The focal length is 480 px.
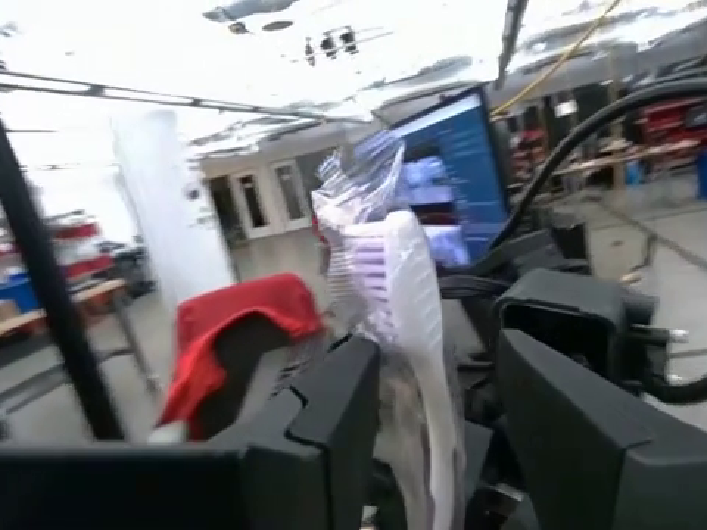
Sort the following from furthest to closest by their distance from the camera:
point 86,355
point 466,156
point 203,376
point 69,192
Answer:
point 69,192 → point 203,376 → point 466,156 → point 86,355

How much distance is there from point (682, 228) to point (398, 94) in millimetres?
3530

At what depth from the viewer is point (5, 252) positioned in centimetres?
458.0

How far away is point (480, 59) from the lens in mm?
5388

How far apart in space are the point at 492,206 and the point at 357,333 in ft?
2.764

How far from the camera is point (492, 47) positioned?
5233mm

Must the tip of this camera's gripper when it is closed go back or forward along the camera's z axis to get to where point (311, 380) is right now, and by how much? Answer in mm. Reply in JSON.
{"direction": "back", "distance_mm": 29}

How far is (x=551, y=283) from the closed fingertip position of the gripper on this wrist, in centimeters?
10.0

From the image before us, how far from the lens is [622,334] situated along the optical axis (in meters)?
0.160

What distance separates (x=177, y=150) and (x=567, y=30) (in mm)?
4325

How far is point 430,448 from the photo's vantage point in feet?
0.345

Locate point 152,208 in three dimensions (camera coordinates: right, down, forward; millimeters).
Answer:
(-1814, -515, 4499)

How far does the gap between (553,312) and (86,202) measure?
571.2 centimetres

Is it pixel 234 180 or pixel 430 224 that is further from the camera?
pixel 234 180

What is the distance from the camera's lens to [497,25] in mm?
4912

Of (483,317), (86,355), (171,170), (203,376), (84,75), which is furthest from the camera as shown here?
(171,170)

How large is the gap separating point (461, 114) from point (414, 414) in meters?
0.861

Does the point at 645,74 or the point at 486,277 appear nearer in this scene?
the point at 486,277

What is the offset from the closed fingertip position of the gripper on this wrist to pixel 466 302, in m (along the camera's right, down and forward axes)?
(0.044, 0.002, 0.159)

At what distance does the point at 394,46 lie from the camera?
17.184ft

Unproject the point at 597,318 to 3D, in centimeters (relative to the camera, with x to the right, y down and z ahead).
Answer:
(8.6, 1.9, 16.1)

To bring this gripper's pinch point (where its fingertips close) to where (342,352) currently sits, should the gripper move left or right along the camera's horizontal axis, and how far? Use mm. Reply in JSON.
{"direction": "left", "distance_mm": 22}

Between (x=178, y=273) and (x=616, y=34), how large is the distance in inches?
208.32

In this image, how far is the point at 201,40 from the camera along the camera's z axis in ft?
14.099

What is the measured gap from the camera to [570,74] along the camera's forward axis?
5267 millimetres

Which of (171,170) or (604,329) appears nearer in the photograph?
(604,329)

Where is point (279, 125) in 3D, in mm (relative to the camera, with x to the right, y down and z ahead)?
(-889, -1692, 5899)
